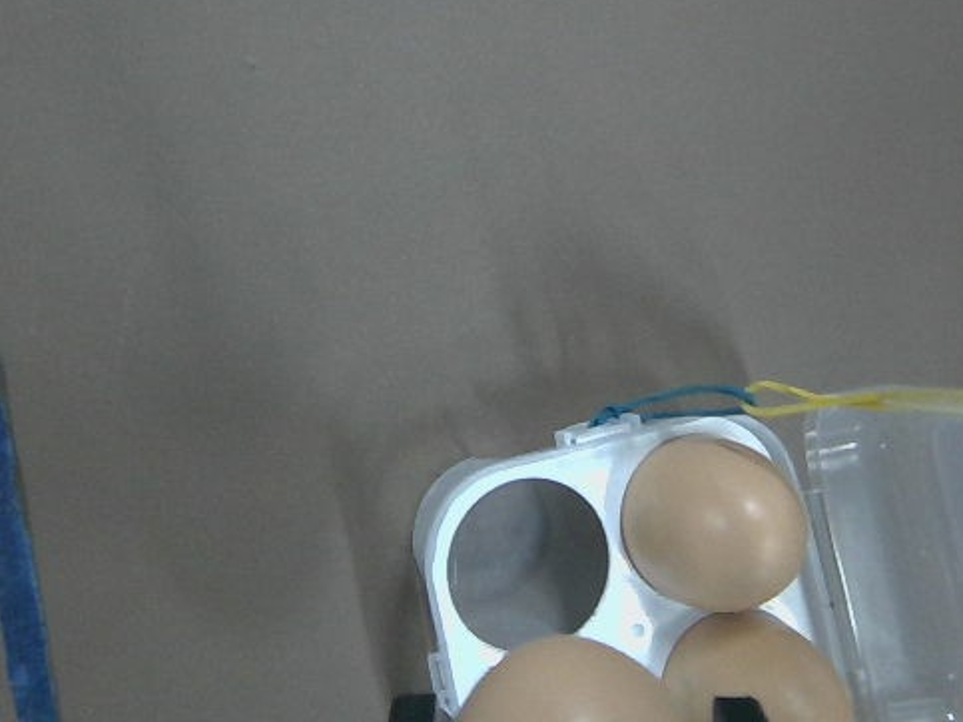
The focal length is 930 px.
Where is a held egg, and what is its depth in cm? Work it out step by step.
Pixel: (561, 689)
Endpoints: (483, 679), (658, 679)
Apparent size = 658 − 483 = 175 px
True size ≈ 3.2 cm
Distance = focal length × true size ÷ apparent size = 930 × 3.2 ÷ 175 = 17.0 cm
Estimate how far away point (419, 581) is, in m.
0.254
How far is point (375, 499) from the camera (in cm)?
25.4
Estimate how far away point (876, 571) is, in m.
0.254
